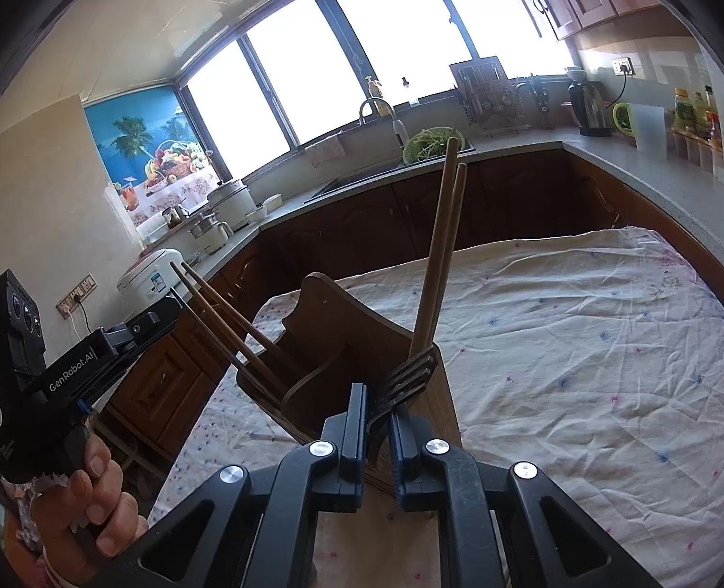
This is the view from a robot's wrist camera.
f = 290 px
How far apart are the point at column 165, row 427 and the point at column 164, row 510 in real space, point to point? Answer: It's about 69 centimetres.
Could you estimate how far the point at column 165, row 427 is from the camera? Answer: Estimated at 78 centimetres.
How far is the point at column 488, row 130 from the point at column 418, row 373? Answer: About 146 centimetres apart.
Can you measure the point at column 148, row 261 to the point at column 576, row 329? Answer: About 142 centimetres apart.
